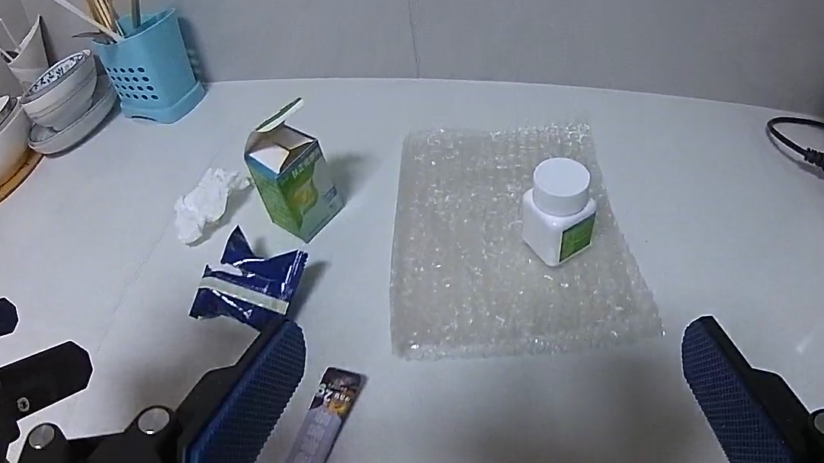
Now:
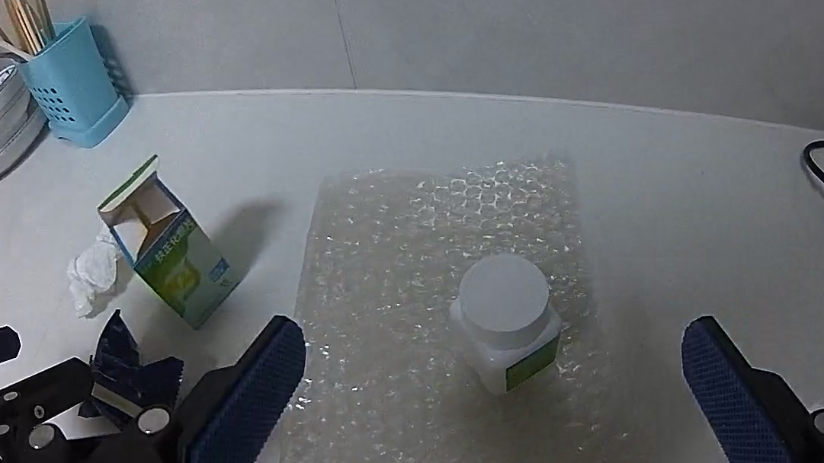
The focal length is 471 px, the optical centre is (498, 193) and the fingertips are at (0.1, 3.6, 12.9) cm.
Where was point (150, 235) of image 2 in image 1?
[290, 156]
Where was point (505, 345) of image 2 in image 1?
[562, 211]
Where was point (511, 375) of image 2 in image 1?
[565, 240]
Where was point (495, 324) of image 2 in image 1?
[556, 191]
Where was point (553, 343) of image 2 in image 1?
[592, 223]
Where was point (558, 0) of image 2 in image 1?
[578, 5]
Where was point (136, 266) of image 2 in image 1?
[275, 180]
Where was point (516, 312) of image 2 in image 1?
[569, 184]
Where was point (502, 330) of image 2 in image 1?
[561, 195]
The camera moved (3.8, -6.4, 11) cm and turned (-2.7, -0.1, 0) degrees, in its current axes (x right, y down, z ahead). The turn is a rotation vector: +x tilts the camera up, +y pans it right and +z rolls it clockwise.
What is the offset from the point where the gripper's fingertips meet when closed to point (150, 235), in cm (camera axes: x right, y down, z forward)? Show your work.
Match in image 1: (290, 156)
Lens distortion: too large to triangulate
Depth by eye ≈ 20.3 cm
Right of the camera ≈ -18.8 cm
Down from the camera ≈ 2.3 cm
From the fingertips = (right, down, depth) − fingertips = (-18.8, 2.3, 20.3) − (0.1, 3.6, 12.9) = (-18.9, -1.3, 7.4) cm
Would the fingertips close on that exact spot? no
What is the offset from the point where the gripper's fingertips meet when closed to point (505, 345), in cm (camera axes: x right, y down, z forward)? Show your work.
Match in image 1: (562, 211)
Lens distortion: small
With the camera's turn undone = (562, 211) rotated by (2.7, 0.1, 0) degrees = (563, 189)
Shift in y = 189 − 345 = -156 px
Pixels from centre = 189 − 193 = -4 px
Depth = (focal length × move down − pixels from centre × move ahead) / shift = (471 × (-6.4) − (-4) × 11) / (-156) = (-3014.4 − (-44)) / (-156) = -2970.4 / (-156) = 19.0 cm
Right of the camera ≈ 0.3 cm
Down from the camera ≈ 6.4 cm
From the fingertips = (right, down, depth) − fingertips = (0.3, 6.4, 19.0) − (0.1, 3.6, 12.9) = (0.2, 2.8, 6.1) cm
Would the fingertips close on that exact spot? no
